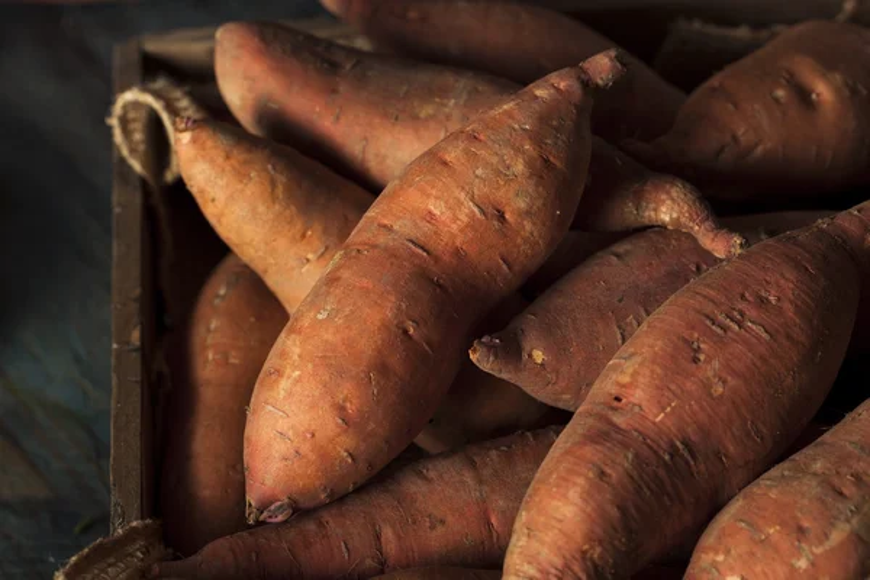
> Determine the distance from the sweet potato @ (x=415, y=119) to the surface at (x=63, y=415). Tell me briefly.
approx 222 millimetres
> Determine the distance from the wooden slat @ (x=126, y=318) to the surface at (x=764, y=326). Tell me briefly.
approx 233 millimetres
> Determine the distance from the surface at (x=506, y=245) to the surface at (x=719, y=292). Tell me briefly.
approx 70 millimetres
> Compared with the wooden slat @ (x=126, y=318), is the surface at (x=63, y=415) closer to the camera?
no
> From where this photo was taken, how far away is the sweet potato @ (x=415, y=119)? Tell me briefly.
528 millimetres.
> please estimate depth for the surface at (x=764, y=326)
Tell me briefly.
About 439 millimetres from the camera.
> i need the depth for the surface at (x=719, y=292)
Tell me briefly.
It's roughly 447 millimetres from the lens.
